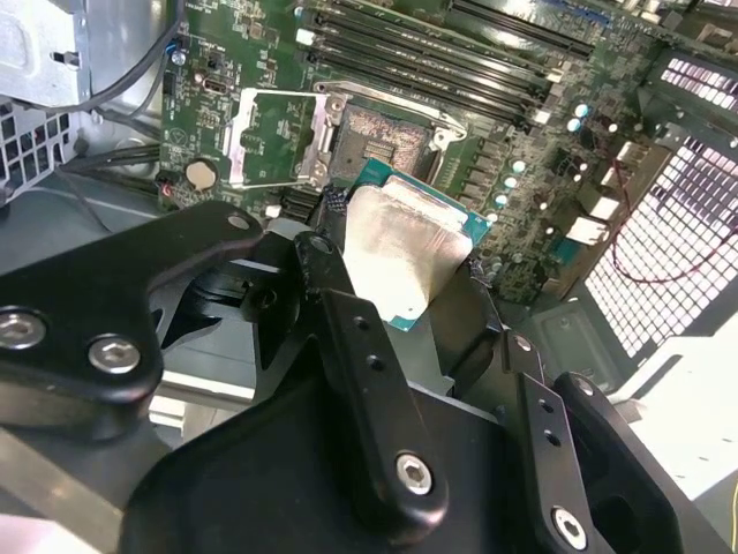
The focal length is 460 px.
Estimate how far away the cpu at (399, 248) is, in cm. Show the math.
True size ~ 3.9 cm
Opposite edges: (346, 216), (448, 278)
Apparent size = sqrt((448 - 346)**2 + (278 - 216)**2) = 119 px
Depth = focal length * true size / apparent size = 460 * 3.9 / 119 = 15.1 cm
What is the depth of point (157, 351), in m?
0.065
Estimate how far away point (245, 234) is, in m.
0.100
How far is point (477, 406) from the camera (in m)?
0.104
